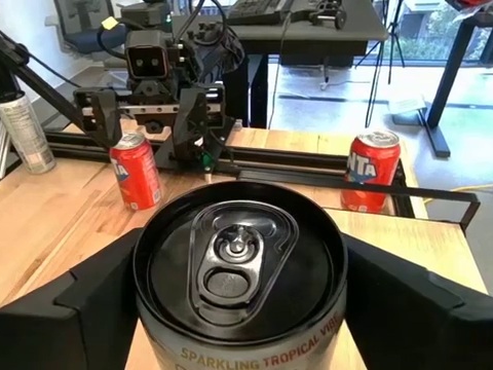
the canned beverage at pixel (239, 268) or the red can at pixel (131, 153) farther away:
the red can
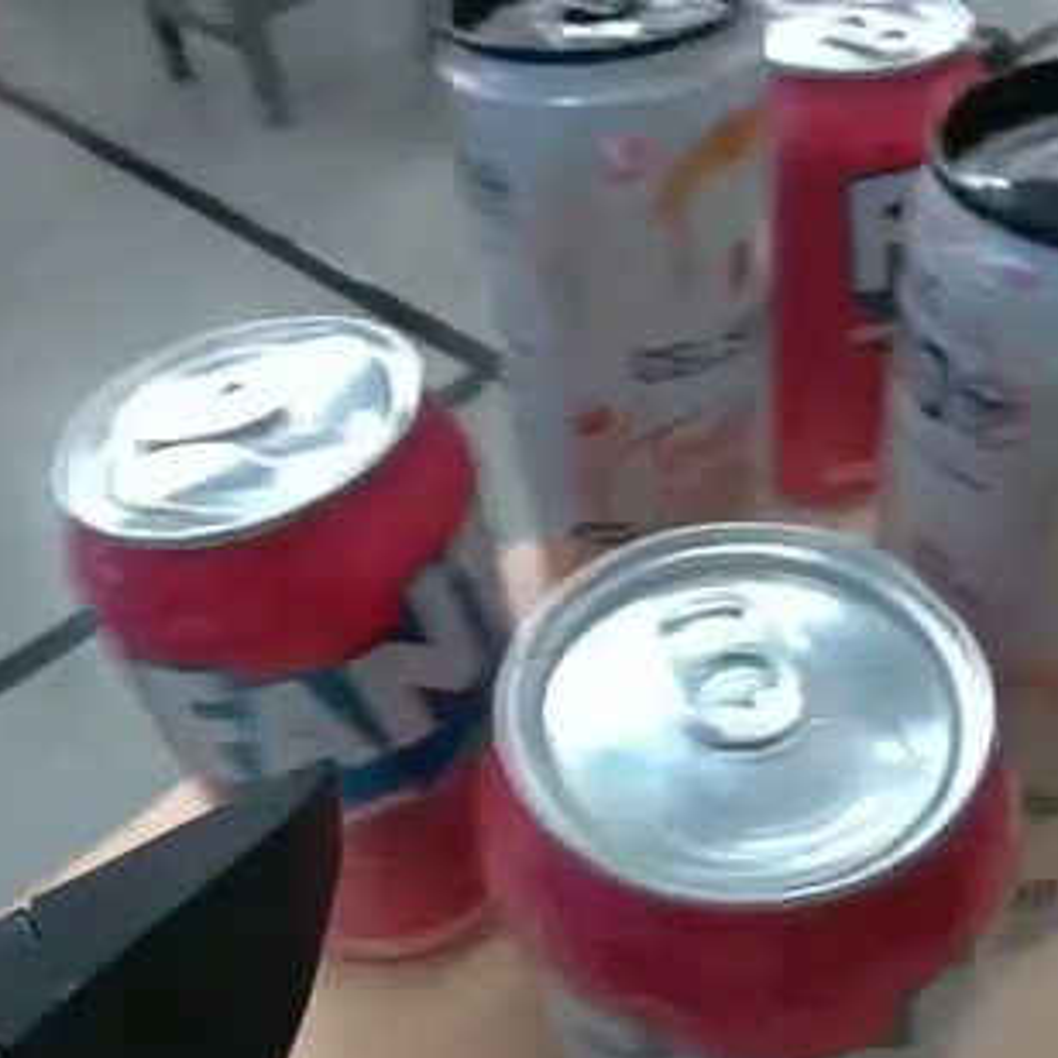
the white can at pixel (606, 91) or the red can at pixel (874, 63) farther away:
the red can
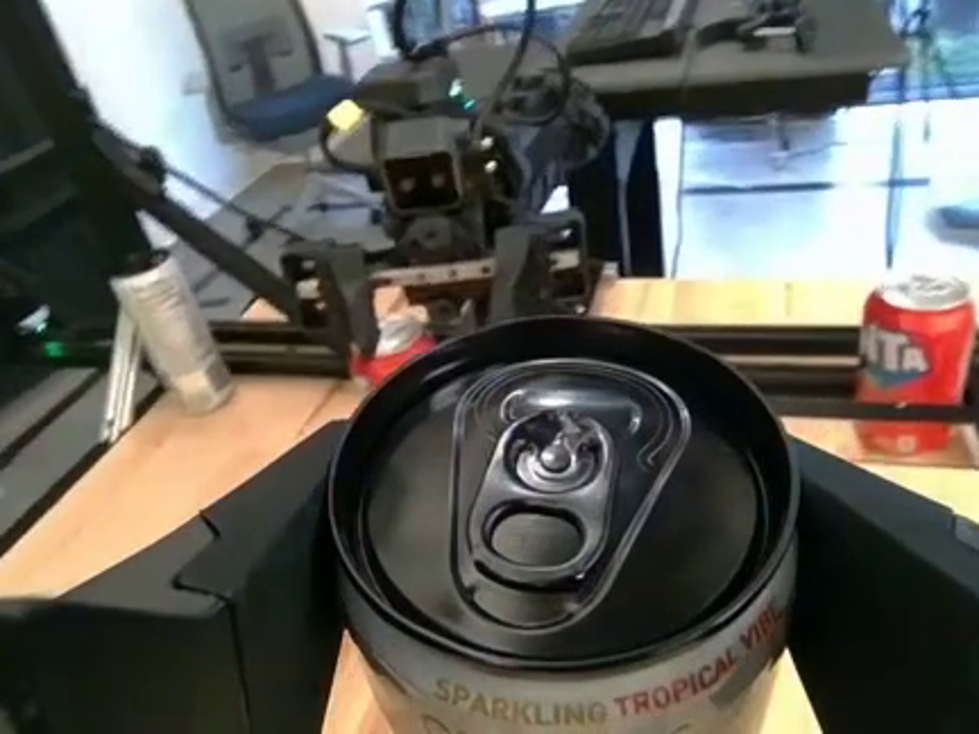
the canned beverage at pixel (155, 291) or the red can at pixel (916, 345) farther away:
the canned beverage
